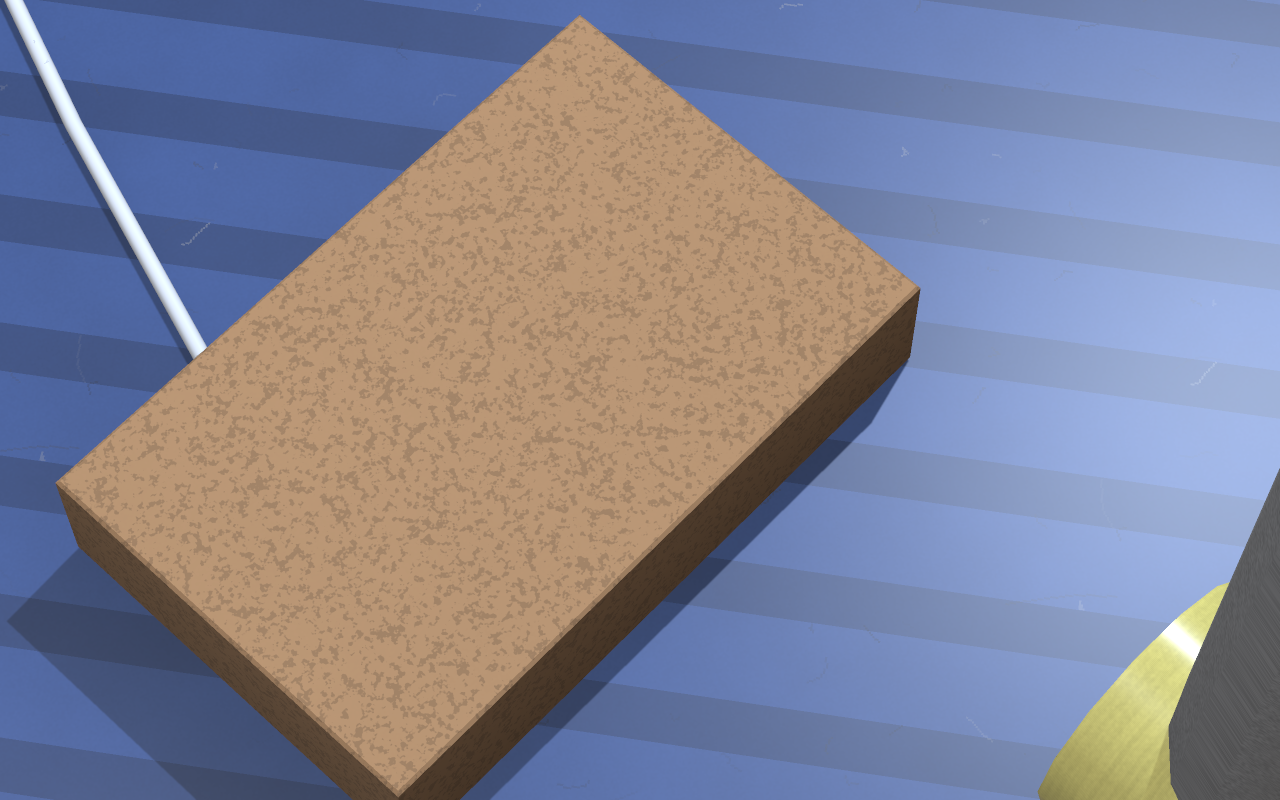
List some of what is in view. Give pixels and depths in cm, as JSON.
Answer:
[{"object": "box", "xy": [491, 422], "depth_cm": 73.7}]

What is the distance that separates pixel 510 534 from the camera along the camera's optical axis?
2.381ft

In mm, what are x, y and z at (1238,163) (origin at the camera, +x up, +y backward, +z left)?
(55, -806, -139)

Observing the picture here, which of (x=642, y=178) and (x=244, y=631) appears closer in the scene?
(x=244, y=631)

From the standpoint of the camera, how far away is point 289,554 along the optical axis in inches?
28.49

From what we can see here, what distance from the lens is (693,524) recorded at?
736 mm

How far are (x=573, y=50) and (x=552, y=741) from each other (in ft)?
0.513

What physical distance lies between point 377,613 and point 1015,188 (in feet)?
0.623

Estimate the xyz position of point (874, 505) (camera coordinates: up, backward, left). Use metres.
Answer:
(-0.023, -0.767, -0.052)

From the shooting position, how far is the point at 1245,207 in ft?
2.627

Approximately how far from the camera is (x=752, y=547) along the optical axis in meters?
0.762

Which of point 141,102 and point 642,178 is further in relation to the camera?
point 141,102

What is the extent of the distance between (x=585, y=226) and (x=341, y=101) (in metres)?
0.086

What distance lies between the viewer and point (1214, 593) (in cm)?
60.0

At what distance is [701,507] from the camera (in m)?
0.733

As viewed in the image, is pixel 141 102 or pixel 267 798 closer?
pixel 267 798

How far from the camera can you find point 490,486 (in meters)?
0.731

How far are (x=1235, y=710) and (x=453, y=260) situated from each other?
0.856 feet
